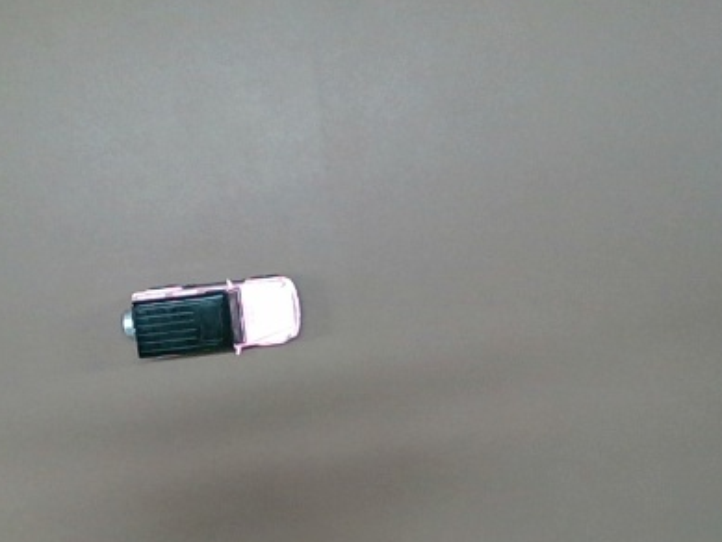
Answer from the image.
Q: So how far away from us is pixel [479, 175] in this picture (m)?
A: Around 0.581 m
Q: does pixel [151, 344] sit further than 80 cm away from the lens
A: No
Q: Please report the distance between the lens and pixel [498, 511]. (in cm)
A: Around 59.8 cm
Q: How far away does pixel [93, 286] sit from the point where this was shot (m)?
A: Around 0.549 m
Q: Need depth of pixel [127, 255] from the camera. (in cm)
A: Around 55.1 cm
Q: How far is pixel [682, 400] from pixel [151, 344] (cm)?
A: Around 43.0 cm
